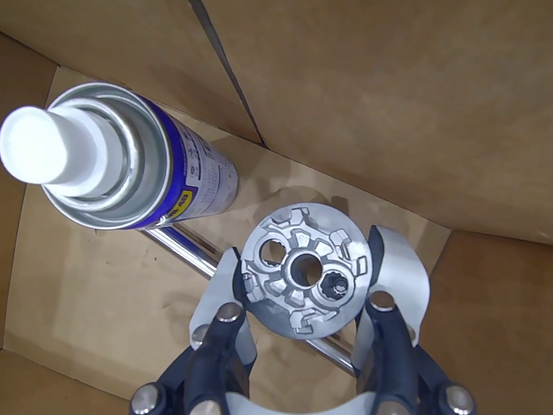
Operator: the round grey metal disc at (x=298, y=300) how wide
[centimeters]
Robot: 5.4
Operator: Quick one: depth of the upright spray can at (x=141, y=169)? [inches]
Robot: 2.8
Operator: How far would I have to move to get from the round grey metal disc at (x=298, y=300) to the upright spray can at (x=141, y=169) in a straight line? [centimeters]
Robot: 7.0
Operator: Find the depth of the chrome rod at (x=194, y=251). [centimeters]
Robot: 16.5
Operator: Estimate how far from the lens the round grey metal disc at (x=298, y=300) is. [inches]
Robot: 4.0
